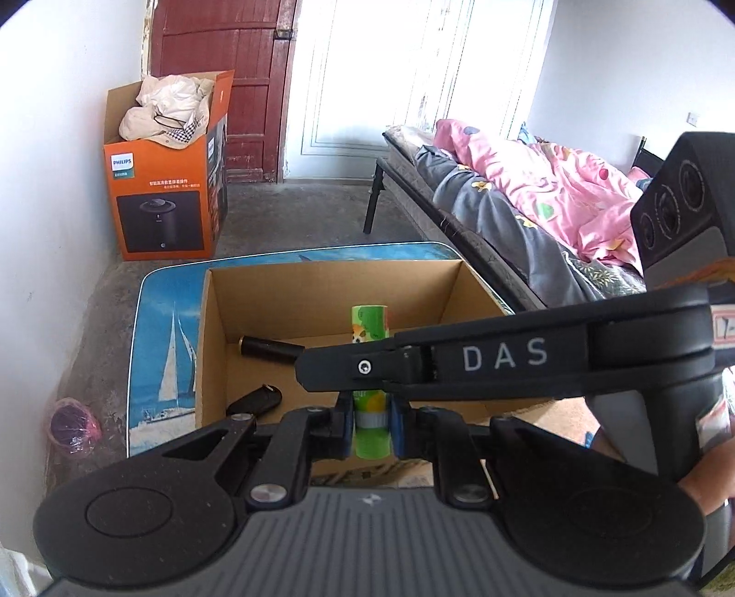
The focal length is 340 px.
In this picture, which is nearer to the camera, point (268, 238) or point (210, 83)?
point (210, 83)

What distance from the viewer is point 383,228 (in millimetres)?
1732

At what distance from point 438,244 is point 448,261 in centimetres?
30.5

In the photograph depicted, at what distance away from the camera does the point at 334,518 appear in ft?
0.177

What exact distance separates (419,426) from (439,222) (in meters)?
0.995

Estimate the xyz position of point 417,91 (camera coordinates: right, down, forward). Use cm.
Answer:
(30.8, -142.0, 183.5)

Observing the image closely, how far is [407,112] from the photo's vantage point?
192.5 cm

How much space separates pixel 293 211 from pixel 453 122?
1.002 metres

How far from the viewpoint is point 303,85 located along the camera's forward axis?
1.632 metres

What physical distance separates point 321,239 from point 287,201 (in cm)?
43.9

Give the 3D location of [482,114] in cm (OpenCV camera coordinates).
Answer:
(80.3, -142.3, 204.3)

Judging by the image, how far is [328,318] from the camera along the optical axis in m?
0.432

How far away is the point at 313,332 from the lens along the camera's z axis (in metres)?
0.438

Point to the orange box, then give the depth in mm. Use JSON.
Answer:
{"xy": [161, 202], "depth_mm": 1101}

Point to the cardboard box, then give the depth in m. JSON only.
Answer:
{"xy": [322, 285], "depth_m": 0.395}

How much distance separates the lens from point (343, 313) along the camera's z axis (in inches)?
17.10

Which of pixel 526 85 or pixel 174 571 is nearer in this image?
pixel 174 571

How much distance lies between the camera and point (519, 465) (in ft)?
0.223

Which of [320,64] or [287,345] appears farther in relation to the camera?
[320,64]

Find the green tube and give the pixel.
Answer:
(370, 322)
